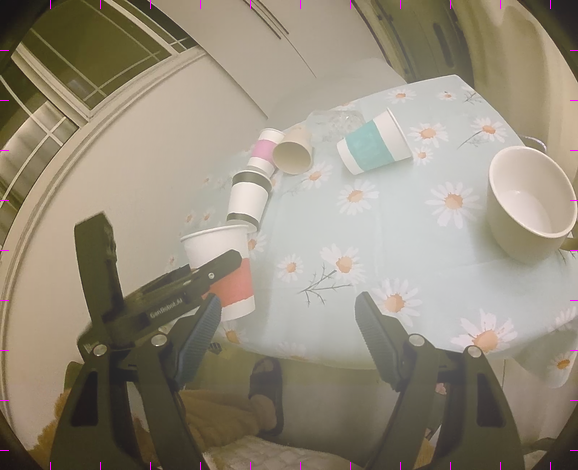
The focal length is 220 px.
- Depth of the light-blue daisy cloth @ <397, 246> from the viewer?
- Roughly 21.6 cm.
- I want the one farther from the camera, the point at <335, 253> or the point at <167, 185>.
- That's the point at <167, 185>.
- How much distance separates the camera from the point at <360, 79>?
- Close to 55.5 cm.
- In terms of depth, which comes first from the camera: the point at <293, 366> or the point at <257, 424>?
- The point at <257, 424> sits closer.
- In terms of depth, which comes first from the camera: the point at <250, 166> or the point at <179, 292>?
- The nearer one is the point at <179, 292>.
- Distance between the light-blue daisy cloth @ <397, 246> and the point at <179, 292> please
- Around 21.0 cm.
